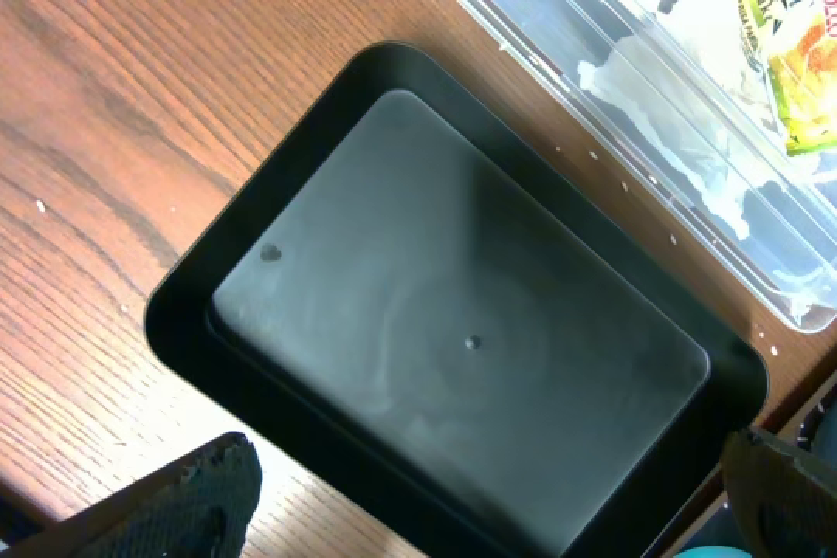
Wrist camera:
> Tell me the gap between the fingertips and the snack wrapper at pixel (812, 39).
26.1 cm
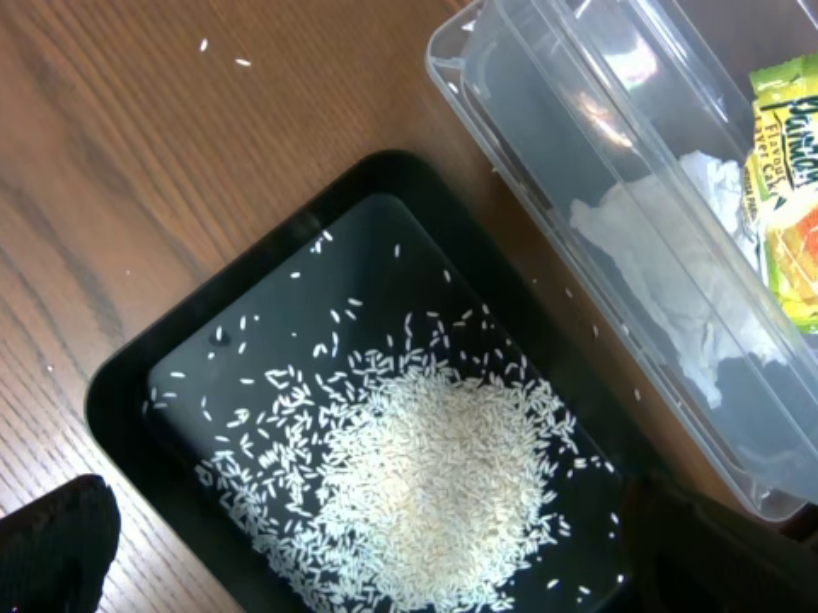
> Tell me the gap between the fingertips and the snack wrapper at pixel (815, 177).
28.3 cm
